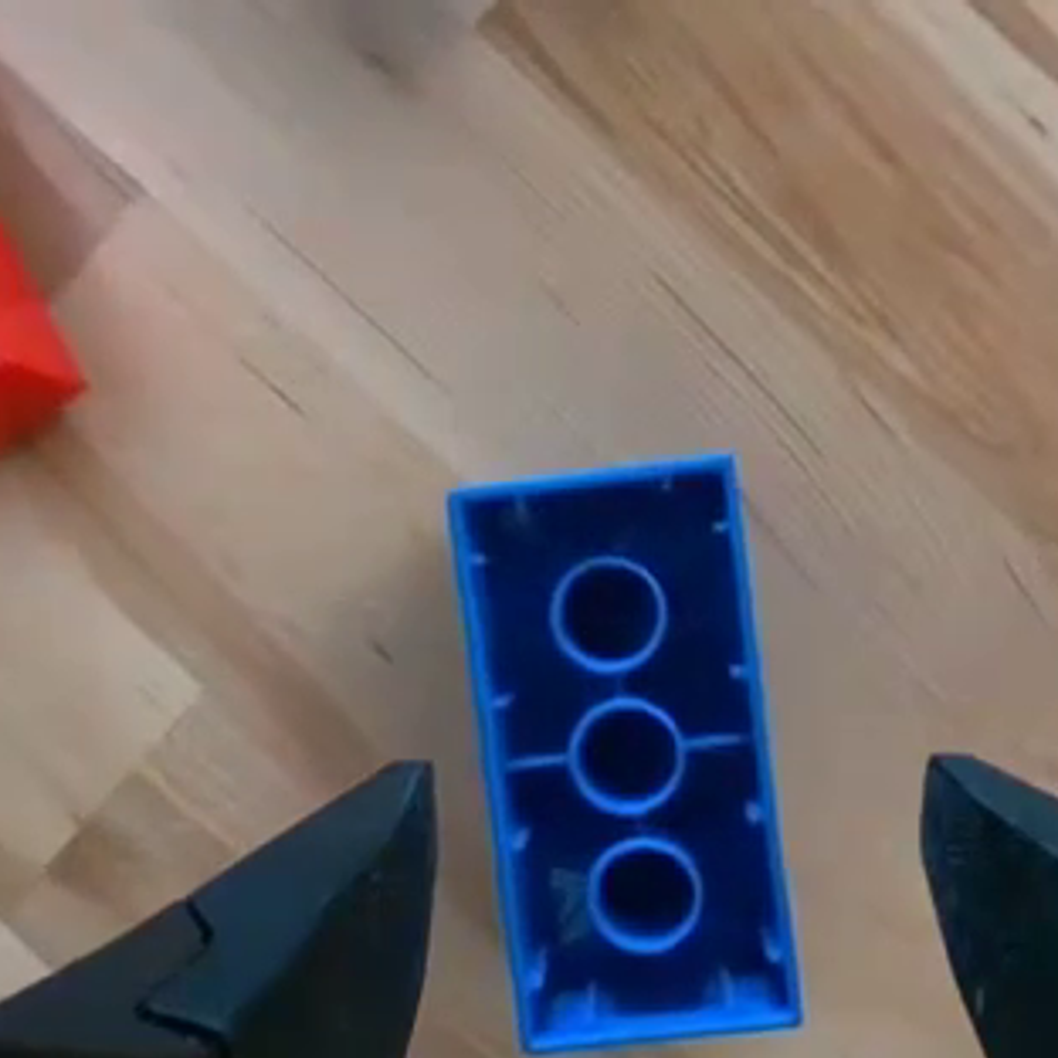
Q: How far off is the blue block near <601, 557> from whoever took this picture? Reply in plain English.
A: 121 millimetres from the camera.
Q: Not the length, the width: how wide is the blue block near <601, 557>? Reply in plain English.
A: Something like 31 millimetres.
Q: What is the real-world size of the blue block near <601, 557> at its longest? Reply in plain English.
A: Around 64 millimetres, longest side.
